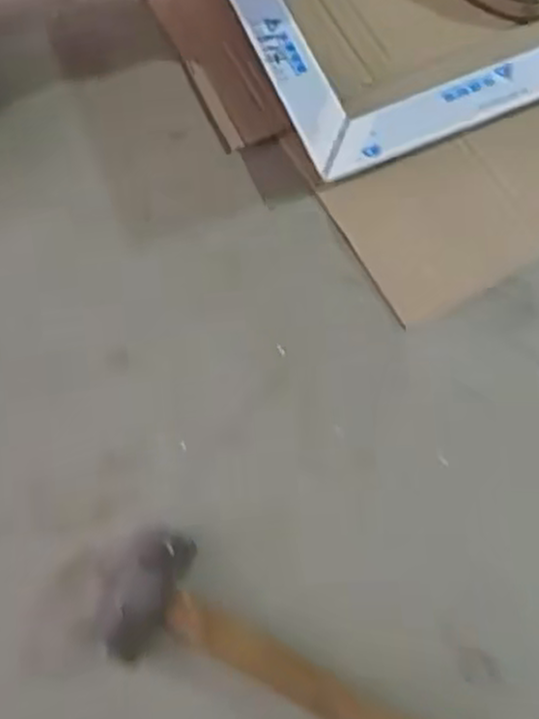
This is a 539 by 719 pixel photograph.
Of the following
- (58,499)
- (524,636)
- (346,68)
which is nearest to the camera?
(524,636)

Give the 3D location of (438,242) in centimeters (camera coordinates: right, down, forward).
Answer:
(16.0, -11.1, 73.5)

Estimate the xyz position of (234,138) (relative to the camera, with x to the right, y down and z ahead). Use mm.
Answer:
(-35, -221, 766)

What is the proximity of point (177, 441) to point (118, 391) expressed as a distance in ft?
0.239

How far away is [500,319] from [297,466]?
22.9cm

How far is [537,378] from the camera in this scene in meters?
0.690

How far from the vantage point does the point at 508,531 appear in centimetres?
64.9

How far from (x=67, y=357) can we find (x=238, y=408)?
0.552ft

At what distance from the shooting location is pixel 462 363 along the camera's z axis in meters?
0.696

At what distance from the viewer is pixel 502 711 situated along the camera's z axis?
0.617m

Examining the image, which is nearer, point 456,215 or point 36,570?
point 36,570

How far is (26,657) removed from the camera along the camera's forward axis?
25.69 inches

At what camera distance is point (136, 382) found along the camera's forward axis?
28.21 inches

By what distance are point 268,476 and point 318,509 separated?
5.1 centimetres

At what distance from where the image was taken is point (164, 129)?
81.6 cm

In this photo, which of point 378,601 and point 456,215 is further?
point 456,215

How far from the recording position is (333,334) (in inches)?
27.88

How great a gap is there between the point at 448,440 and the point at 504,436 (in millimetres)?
46

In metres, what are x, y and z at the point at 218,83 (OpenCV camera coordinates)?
(-0.053, -0.286, 0.787)

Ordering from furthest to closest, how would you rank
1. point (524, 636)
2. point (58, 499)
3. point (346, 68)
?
point (346, 68) > point (58, 499) > point (524, 636)

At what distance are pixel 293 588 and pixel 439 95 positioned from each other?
0.445m

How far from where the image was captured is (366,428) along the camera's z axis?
690 millimetres

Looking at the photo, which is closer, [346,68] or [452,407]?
[452,407]
